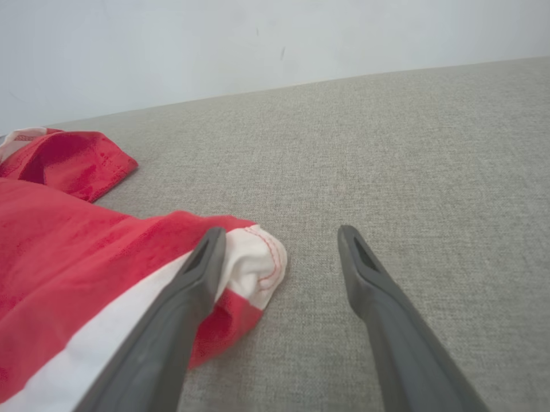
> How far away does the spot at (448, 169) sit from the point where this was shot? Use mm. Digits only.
156
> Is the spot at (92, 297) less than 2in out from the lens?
no
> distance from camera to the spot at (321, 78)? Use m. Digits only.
0.482
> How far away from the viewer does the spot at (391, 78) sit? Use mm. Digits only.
274
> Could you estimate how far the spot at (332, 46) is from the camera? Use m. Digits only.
0.451
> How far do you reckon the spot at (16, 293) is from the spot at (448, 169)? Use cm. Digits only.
23.3
